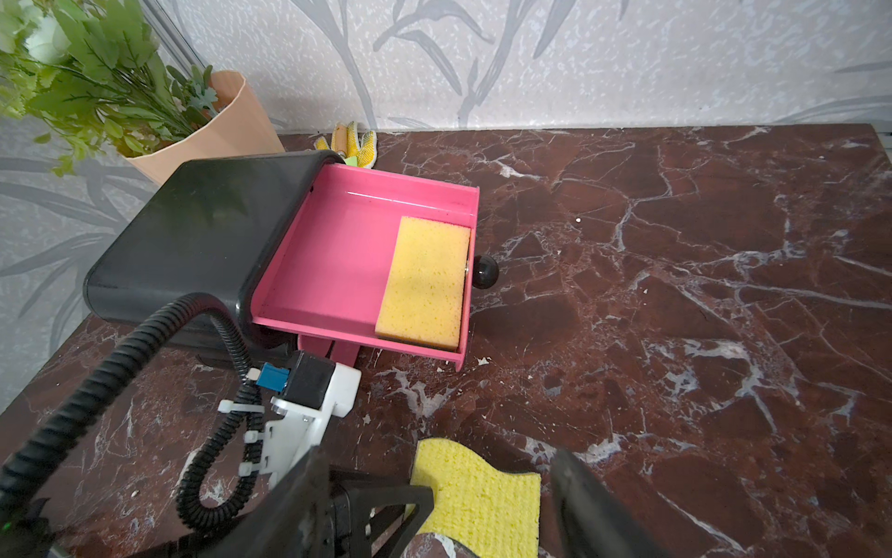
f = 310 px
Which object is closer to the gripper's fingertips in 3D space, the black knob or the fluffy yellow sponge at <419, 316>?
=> The fluffy yellow sponge
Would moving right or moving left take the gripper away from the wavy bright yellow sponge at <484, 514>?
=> Left
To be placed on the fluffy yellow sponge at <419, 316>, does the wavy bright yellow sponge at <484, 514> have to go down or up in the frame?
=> Up
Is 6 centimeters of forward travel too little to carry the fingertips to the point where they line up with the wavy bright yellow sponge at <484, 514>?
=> Yes
